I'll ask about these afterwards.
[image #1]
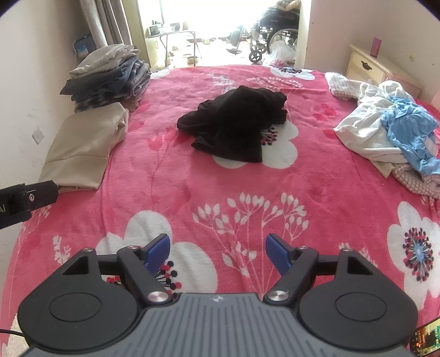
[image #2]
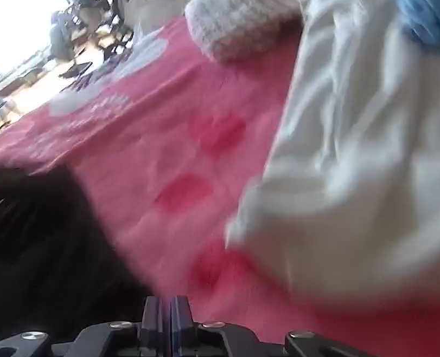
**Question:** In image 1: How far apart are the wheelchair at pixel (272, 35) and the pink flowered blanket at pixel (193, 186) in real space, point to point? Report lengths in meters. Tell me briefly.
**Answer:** They're about 1.818 metres apart.

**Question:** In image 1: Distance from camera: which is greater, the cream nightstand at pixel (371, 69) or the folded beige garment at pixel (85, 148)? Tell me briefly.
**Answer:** The cream nightstand is further away.

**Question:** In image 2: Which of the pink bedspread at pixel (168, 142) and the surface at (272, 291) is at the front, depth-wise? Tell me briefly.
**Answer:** The surface at (272, 291) is closest.

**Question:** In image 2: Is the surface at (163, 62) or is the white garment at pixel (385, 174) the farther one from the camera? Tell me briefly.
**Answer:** That's the surface at (163, 62).

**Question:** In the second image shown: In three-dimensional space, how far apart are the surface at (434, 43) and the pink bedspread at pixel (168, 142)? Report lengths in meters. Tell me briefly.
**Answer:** 0.238 metres

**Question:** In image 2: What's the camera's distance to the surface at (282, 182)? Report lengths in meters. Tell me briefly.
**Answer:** Somewhere near 0.202 metres.

